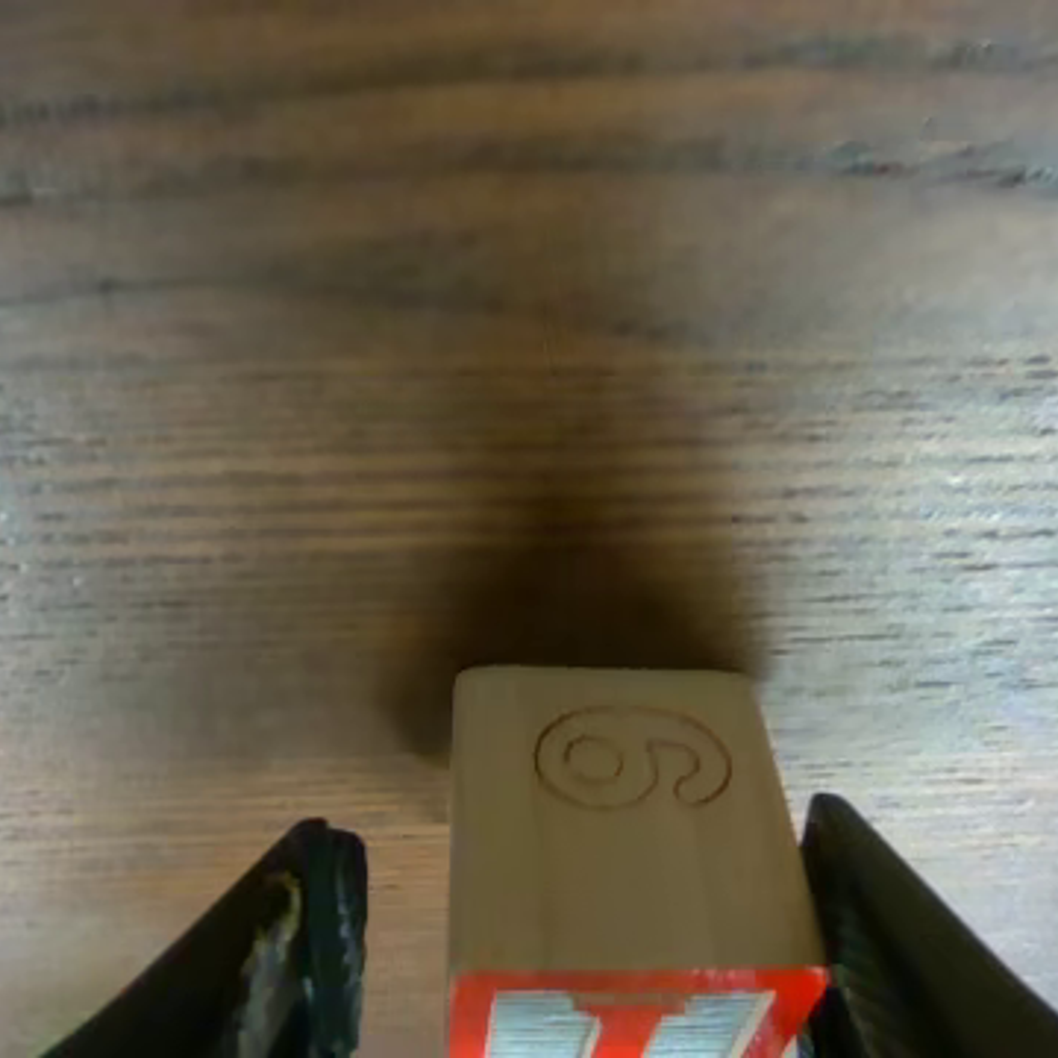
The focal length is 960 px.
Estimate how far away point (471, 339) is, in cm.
7.0
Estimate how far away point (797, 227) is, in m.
0.066
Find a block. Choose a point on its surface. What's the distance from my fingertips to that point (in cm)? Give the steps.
Where the fingertips would meet: at (536, 868), depth ≈ 9.5 cm
Block: at (633, 941), depth ≈ 7.1 cm
Forward = object depth - fingertip depth = 7.1 - 9.5 = -2.4 cm
Right of the fingertips ≈ 0.7 cm
Down from the fingertips ≈ -0.3 cm
Distance = √(forward² + right² + down²) = √((-2.4)² + 0.7² + (-0.3)²) = 2.5 cm
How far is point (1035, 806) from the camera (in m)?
0.114
